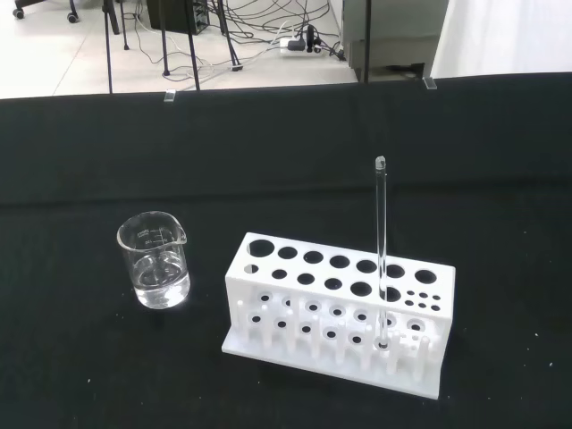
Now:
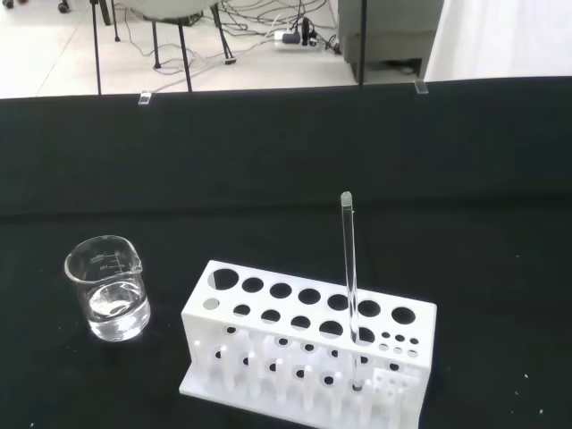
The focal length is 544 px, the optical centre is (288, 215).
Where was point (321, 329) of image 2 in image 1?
[352, 288]
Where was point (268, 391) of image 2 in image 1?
[303, 347]
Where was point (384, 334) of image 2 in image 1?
[409, 292]
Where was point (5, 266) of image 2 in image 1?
[53, 246]
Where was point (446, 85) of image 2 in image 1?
[453, 80]
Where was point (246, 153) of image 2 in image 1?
[268, 144]
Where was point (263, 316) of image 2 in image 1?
[299, 279]
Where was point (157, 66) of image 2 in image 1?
[166, 73]
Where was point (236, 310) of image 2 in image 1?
[274, 274]
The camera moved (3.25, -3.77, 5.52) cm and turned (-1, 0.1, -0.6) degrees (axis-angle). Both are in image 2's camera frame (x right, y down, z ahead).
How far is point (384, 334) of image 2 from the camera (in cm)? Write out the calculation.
Same point in image 1: (409, 292)
Lens distortion: small
Corrected for the turn = (409, 292) rotated by (1, -0.1, 0.6) degrees = (407, 284)
Disparity in y = 284 − 334 = -50 px
Pixels from centre = 284 − 215 = 69 px
Depth = (focal length × move down − pixels from centre × move ahead) / disparity = (544 × (-3.77) − 69 × 5.52) / (-50) = (-2050.88 − 380.88) / (-50) = -2431.76 / (-50) = 48.6 cm
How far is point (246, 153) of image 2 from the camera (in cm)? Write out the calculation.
Same point in image 1: (268, 144)
Lens distortion: small
Corrected for the turn = (268, 144) rotated by (1, -0.1, 0.6) degrees = (268, 134)
Disparity in x = 268 − 246 = 22 px
Pixels from centre = 268 − 288 = -20 px
Depth = (focal length × move right − pixels from centre × move ahead) / disparity = (544 × 3.25 − (-20) × 5.52) / 22 = (1768 − (-110.4)) / 22 = 1878.4 / 22 = 85.4 cm
